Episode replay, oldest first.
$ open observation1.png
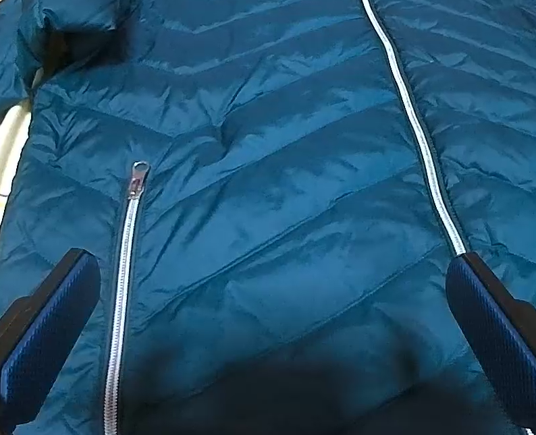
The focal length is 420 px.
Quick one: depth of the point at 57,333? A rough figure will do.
8 centimetres

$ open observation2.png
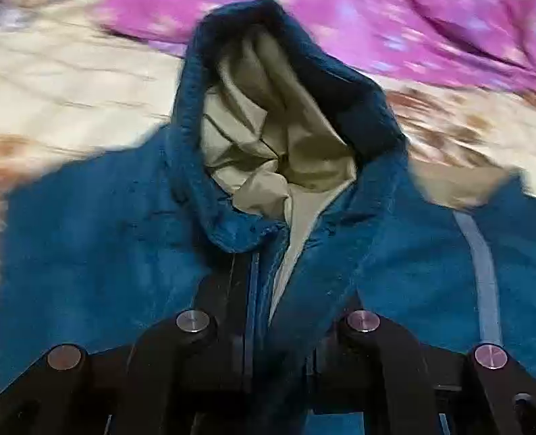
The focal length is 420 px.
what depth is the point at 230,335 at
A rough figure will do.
8 centimetres

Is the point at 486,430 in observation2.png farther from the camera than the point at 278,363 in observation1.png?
Nope

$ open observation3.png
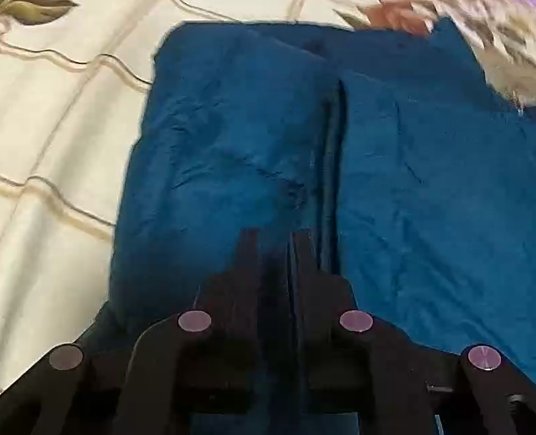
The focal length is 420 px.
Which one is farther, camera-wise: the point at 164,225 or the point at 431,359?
The point at 164,225

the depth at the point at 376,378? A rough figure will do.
6 centimetres

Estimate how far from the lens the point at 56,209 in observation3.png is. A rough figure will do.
18 centimetres

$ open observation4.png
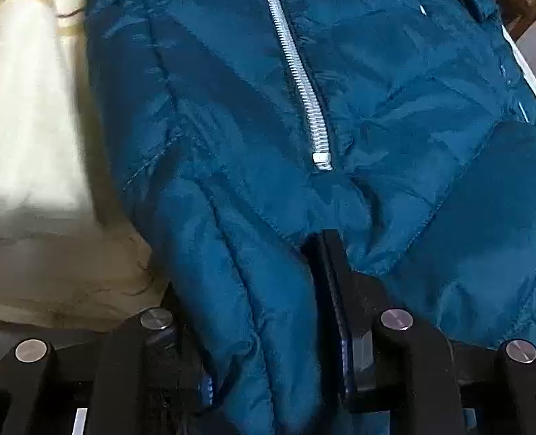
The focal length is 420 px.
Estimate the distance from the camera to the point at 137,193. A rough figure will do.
10 centimetres

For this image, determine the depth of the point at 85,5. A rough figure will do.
13 centimetres

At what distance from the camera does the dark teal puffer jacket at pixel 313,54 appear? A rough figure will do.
17 centimetres

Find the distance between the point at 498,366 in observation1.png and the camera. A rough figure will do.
8 centimetres

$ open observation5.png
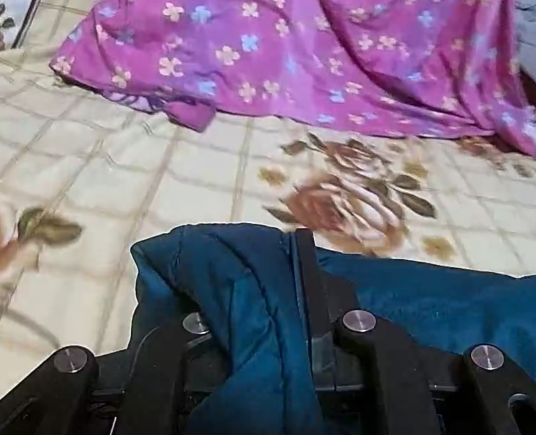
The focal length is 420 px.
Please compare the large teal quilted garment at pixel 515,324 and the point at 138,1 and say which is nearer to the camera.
The large teal quilted garment at pixel 515,324

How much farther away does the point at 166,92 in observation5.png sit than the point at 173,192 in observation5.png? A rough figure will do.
16 centimetres

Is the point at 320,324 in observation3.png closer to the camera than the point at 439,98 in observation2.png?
Yep

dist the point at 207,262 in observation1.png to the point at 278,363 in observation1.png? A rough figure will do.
6 centimetres

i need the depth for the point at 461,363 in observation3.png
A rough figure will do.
7 centimetres

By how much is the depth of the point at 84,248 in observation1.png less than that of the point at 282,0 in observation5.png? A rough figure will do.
55 centimetres

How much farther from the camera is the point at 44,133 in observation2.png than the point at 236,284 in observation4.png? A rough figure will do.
35 centimetres

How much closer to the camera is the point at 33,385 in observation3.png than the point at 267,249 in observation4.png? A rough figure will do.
4 centimetres

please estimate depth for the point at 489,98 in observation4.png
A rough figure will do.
24 centimetres

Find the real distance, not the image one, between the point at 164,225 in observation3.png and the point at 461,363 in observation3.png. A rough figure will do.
11 centimetres

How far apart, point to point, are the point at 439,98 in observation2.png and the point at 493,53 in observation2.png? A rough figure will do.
35 centimetres

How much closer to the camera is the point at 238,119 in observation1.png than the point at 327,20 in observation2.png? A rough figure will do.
43 centimetres

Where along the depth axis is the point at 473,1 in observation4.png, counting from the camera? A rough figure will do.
41 centimetres

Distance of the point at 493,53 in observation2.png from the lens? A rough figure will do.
81 centimetres

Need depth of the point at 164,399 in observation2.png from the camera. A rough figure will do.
6 centimetres

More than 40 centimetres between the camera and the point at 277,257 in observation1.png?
Nope

